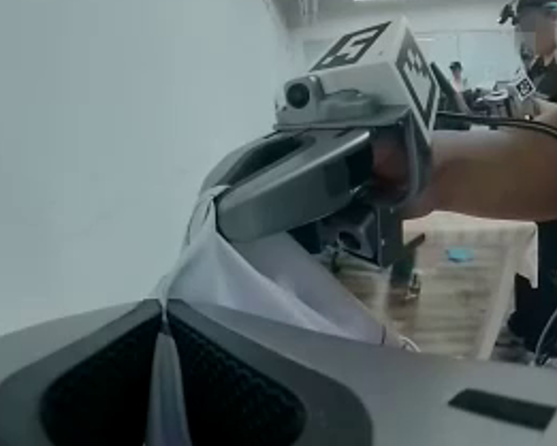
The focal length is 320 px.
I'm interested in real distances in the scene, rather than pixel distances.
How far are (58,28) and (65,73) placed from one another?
3.05 inches

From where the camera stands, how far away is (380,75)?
0.192m

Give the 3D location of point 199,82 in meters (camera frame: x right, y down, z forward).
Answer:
(-0.257, -0.490, 1.033)

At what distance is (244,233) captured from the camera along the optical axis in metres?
0.154

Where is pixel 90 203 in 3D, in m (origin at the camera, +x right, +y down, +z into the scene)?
(-0.322, -0.022, 0.499)

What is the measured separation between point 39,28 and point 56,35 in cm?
3.8

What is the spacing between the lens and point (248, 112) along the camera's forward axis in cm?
190.1

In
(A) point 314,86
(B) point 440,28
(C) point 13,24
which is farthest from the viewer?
(B) point 440,28

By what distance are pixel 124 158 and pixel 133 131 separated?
72mm

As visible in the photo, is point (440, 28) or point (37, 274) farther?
point (440, 28)

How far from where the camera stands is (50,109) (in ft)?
1.223

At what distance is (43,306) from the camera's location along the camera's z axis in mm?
402

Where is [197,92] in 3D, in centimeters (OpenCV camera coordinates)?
(-25.9, -43.9, 101.2)

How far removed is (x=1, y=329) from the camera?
0.323 meters

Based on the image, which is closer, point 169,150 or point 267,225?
point 267,225

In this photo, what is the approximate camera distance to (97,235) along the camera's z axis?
0.526 m

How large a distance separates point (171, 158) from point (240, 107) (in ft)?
3.096

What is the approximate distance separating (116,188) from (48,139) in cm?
20.7

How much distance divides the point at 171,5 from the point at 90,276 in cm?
79.4

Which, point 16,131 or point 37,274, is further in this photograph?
point 37,274

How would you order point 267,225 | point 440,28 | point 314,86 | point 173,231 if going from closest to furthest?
point 267,225, point 314,86, point 173,231, point 440,28

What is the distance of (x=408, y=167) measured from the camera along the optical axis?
0.201 metres

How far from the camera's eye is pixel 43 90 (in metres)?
0.352
